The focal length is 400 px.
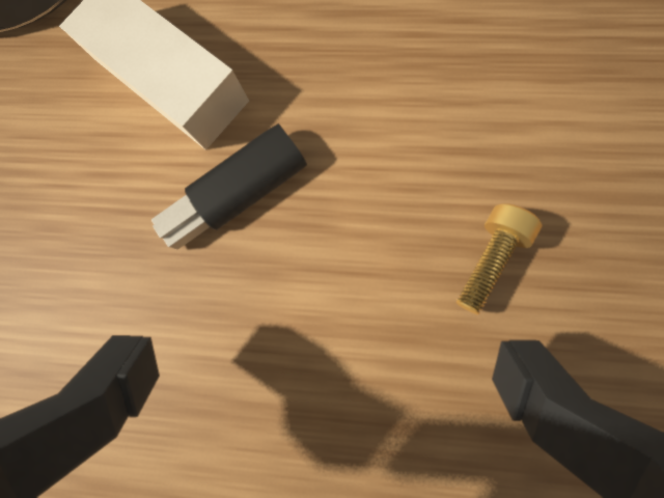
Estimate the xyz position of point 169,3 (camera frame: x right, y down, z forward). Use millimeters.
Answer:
(-64, -97, 159)

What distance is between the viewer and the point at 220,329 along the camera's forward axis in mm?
137

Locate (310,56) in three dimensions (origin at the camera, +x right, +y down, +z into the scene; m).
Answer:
(-0.008, -0.072, 0.150)

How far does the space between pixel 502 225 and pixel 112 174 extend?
0.138 metres

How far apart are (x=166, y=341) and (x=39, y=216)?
69 millimetres

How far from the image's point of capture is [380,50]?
148 mm

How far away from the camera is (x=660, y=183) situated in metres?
0.132

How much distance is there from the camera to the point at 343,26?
0.496 ft

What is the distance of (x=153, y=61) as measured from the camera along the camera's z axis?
13.4cm

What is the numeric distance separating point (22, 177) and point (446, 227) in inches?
6.25

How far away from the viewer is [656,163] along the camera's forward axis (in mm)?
133

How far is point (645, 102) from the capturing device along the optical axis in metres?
0.137

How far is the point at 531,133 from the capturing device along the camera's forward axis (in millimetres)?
138

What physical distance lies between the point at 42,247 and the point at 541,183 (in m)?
0.179
